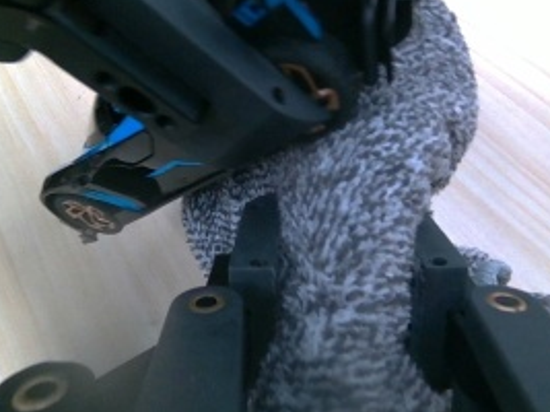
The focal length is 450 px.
**Measure the straight-line distance from the grey towel at (369, 213) to pixel (516, 25). I need it in m. Roughly is fine.**
0.22m

**Measure the straight-line distance from pixel (417, 188) to pixel (225, 320). I need it in m. Roughly is fine.**
0.04m

**Measure the straight-line distance from pixel (314, 180) to pixel (408, 219). I need it in m. Roughly is fine.**
0.02m

